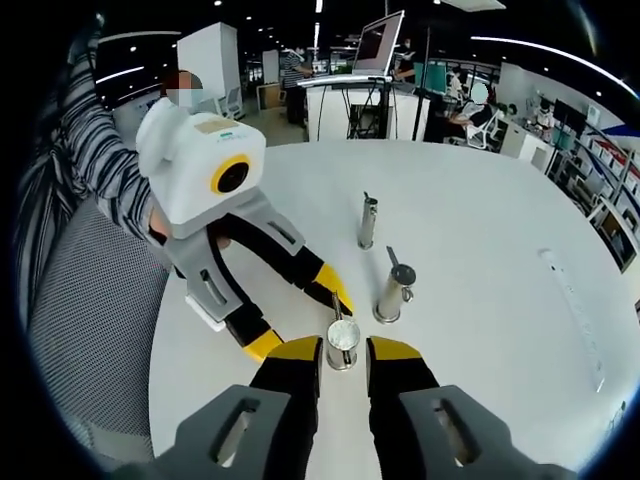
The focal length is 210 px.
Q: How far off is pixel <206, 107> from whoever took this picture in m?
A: 1.518 m
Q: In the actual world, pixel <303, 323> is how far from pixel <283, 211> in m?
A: 0.171 m
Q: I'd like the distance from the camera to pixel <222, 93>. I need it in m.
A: 2.387 m
